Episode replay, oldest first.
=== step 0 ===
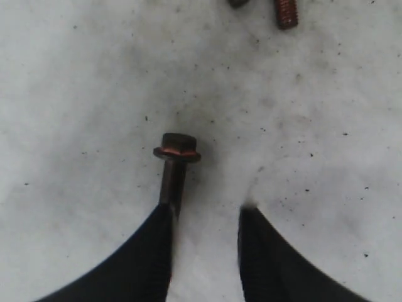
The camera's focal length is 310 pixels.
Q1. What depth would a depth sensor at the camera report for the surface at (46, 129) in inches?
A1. 5.3 inches

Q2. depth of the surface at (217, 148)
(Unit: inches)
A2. 5.5 inches

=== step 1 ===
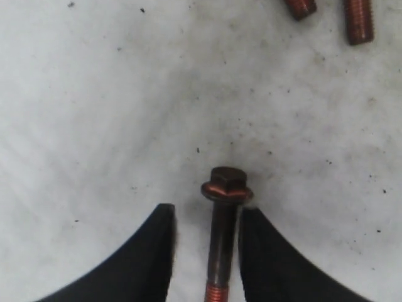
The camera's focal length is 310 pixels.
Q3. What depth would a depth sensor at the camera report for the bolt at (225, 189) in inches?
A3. 4.6 inches

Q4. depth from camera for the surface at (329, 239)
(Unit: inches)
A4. 5.1 inches

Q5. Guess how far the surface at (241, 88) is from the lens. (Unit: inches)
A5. 4.9 inches

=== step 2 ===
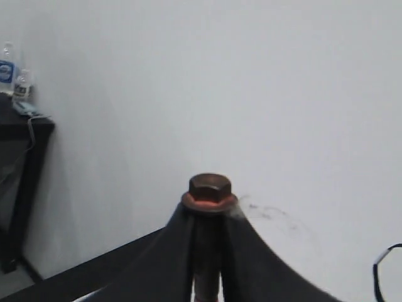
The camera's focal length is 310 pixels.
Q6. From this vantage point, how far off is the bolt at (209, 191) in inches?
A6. 4.3 inches

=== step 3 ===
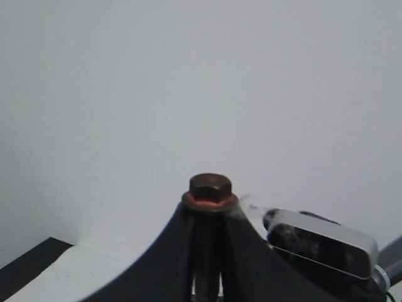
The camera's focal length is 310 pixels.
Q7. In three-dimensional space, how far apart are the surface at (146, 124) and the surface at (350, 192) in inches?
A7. 16.4 inches

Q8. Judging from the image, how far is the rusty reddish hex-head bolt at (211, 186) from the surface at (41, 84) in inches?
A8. 27.3 inches

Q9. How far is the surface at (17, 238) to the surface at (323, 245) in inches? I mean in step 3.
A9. 33.4 inches

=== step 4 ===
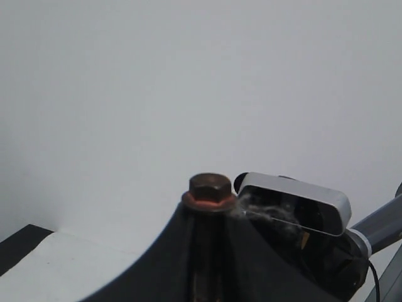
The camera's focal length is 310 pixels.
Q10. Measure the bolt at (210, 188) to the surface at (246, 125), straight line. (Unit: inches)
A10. 19.5 inches

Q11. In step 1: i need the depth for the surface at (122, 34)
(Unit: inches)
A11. 4.8 inches

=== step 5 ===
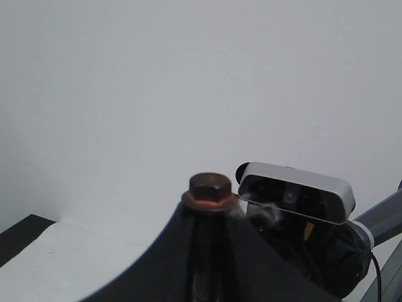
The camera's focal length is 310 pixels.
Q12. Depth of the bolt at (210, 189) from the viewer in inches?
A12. 4.0 inches

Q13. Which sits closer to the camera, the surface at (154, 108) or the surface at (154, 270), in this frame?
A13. The surface at (154, 270)

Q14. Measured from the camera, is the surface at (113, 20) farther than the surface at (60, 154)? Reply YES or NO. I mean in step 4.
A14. NO

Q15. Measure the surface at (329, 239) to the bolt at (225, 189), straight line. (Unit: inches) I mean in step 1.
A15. 2.0 inches

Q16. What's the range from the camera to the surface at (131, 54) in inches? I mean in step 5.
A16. 23.1 inches

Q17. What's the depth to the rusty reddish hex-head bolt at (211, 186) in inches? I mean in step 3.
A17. 4.0 inches

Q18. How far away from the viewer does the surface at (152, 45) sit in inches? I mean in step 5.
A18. 22.6 inches

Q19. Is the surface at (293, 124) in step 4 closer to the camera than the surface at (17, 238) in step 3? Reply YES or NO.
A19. YES

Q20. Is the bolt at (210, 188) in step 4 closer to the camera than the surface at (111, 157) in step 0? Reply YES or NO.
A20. YES

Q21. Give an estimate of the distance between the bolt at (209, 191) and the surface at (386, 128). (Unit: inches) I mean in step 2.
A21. 17.5 inches

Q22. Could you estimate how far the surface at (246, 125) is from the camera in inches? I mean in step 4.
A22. 23.2 inches

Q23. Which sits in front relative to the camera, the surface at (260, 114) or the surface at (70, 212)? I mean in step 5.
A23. The surface at (260, 114)

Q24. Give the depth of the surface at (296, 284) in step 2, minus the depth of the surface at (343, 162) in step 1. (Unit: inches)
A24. -2.3 inches

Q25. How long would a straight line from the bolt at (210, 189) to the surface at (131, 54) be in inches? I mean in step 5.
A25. 21.0 inches

